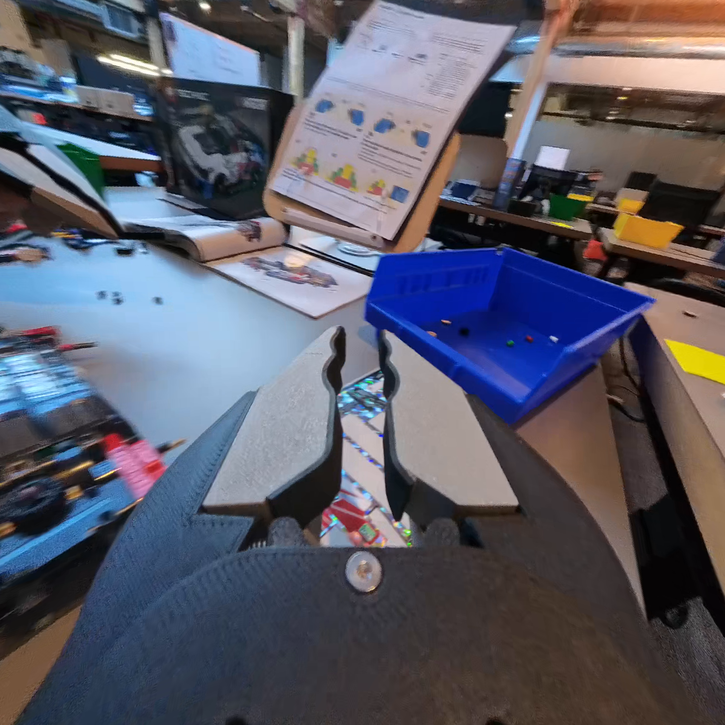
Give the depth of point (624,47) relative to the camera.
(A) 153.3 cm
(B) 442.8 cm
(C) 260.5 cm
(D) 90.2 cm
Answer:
(B) 442.8 cm
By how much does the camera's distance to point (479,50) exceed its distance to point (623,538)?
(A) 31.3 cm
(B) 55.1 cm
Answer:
(A) 31.3 cm
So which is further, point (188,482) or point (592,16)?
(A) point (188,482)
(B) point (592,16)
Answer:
(B) point (592,16)
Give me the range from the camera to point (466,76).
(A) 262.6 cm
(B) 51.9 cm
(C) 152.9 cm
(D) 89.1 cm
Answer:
(B) 51.9 cm
